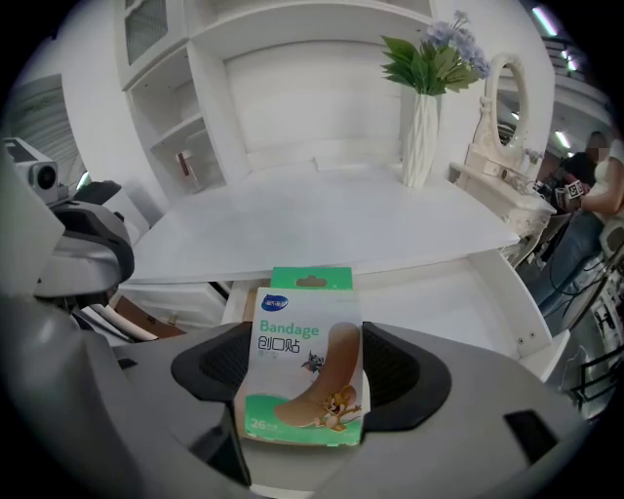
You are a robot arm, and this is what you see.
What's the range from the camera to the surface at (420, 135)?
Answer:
21.6 centimeters.
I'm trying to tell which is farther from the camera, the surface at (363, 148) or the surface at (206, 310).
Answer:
The surface at (363, 148).
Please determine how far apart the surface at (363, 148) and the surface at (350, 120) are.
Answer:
12.8 centimeters.
